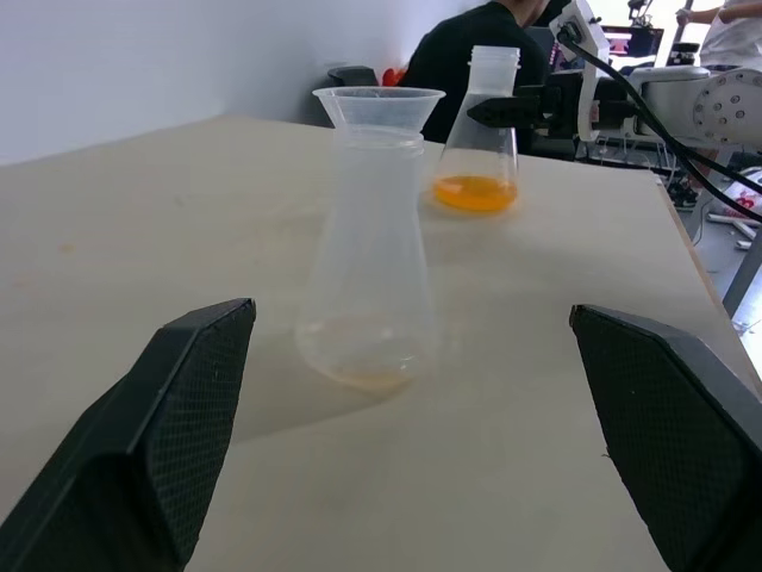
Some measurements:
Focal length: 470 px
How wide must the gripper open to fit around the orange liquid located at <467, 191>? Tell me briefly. To grasp the orange liquid located at <467, 191>, the gripper must open about 3.5 centimeters.
